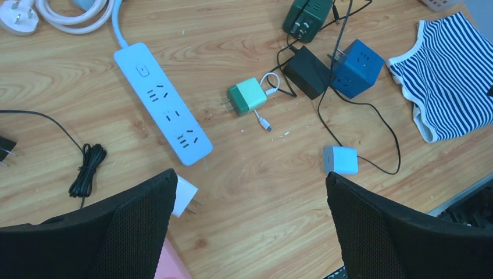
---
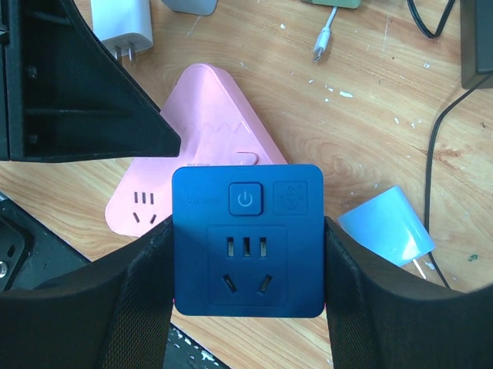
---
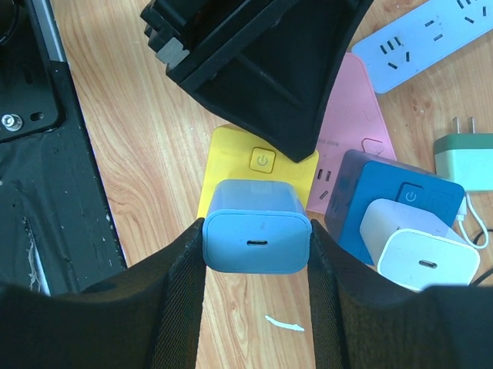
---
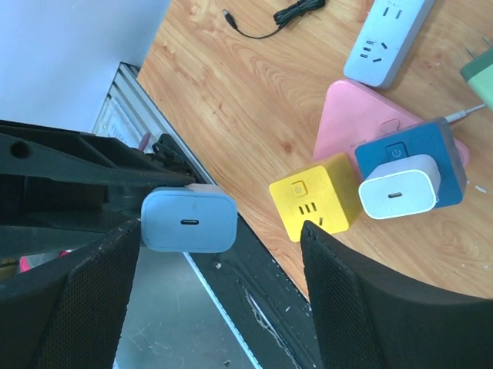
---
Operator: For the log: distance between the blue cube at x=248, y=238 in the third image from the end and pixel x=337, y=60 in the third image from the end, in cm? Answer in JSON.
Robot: {"answer_cm": 16.0}
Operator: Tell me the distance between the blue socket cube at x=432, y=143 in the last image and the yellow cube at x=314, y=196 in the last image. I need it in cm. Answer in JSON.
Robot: {"answer_cm": 9.6}
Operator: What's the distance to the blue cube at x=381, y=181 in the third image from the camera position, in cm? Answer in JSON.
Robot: {"answer_cm": 17.7}
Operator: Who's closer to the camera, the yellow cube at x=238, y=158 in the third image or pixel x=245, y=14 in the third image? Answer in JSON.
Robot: {"answer": "pixel x=245, y=14 in the third image"}
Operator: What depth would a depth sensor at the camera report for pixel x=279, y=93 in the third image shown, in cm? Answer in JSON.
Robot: {"answer_cm": 13.6}
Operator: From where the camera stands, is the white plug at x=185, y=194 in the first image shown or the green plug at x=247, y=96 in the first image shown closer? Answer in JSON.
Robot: {"answer": "white plug"}
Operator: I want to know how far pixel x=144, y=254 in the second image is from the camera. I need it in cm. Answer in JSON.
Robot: {"answer_cm": 10.2}
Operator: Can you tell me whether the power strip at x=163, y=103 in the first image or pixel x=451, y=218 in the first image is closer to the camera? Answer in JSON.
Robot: {"answer": "power strip at x=163, y=103 in the first image"}
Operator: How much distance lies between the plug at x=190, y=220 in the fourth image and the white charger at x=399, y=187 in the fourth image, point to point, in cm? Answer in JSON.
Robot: {"answer_cm": 13.3}
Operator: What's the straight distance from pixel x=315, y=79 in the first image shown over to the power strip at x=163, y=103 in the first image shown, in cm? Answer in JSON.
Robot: {"answer_cm": 22.7}
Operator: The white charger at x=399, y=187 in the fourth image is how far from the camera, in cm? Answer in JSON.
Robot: {"answer_cm": 20.6}
